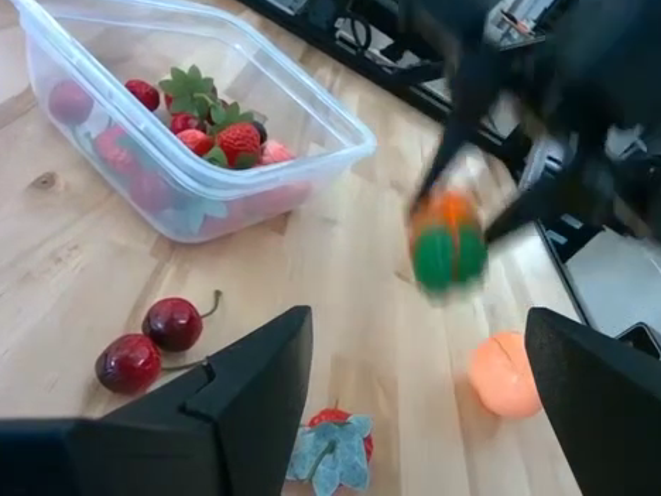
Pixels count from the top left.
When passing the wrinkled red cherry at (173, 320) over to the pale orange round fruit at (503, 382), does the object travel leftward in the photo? no
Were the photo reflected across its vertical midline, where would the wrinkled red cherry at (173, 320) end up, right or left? right
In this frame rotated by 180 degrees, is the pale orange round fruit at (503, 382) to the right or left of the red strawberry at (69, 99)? left
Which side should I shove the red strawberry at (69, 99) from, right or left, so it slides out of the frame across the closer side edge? right
